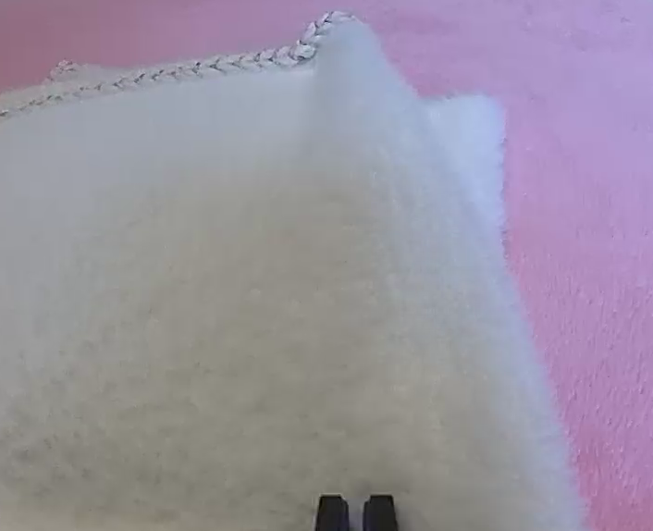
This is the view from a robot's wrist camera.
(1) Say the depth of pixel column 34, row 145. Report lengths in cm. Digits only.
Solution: 21.7
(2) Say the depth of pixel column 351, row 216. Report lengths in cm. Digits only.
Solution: 16.9
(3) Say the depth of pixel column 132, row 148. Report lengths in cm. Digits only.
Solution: 20.8
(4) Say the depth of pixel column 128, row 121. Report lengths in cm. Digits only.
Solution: 22.3
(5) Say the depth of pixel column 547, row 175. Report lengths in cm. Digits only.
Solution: 21.2
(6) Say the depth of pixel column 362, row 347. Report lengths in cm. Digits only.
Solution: 13.7
